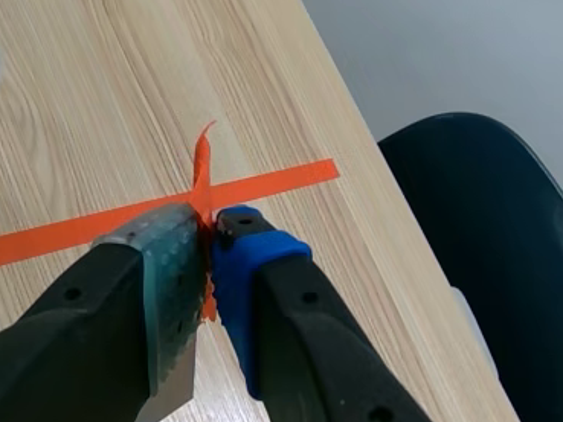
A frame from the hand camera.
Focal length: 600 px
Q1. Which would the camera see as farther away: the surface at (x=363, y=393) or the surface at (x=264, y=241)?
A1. That would be the surface at (x=264, y=241).

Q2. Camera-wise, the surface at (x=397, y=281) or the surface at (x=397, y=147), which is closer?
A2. That's the surface at (x=397, y=281).

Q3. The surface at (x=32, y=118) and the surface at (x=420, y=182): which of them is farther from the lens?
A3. The surface at (x=420, y=182).

